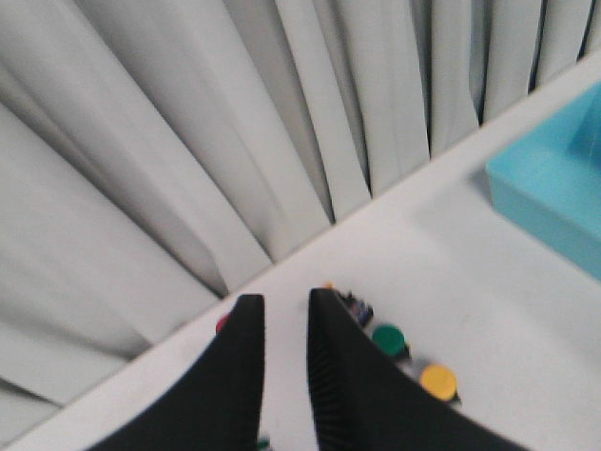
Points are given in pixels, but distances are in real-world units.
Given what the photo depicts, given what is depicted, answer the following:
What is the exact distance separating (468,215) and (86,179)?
538mm

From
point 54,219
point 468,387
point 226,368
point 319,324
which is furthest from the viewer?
point 468,387

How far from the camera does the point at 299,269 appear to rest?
29.82 inches

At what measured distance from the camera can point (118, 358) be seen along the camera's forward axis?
2.434ft

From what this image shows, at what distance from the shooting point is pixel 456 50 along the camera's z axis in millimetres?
642

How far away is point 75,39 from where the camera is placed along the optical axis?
0.384 m

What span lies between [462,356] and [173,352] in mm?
426

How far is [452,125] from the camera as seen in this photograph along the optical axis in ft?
2.533

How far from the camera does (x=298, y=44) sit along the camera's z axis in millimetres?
500

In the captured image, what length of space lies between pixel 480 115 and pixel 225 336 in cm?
85.6

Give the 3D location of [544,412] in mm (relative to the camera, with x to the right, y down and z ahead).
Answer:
(276, 211, 543)

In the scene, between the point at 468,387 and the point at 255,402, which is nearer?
the point at 255,402

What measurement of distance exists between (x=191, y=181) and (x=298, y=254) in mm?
272

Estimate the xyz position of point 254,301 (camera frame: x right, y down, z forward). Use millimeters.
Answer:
(-11, 18, 111)

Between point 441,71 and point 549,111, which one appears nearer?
point 441,71

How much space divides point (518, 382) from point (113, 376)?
1.911ft

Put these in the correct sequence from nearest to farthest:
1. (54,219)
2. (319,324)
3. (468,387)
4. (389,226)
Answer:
1. (319,324)
2. (54,219)
3. (468,387)
4. (389,226)

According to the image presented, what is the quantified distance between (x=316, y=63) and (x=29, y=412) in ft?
2.130

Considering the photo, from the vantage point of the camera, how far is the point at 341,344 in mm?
97

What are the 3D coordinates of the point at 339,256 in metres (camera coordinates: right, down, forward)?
(0.063, 0.049, 0.748)

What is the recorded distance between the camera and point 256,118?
1.788ft

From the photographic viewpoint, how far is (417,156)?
30.96 inches

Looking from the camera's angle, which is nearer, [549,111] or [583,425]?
[583,425]
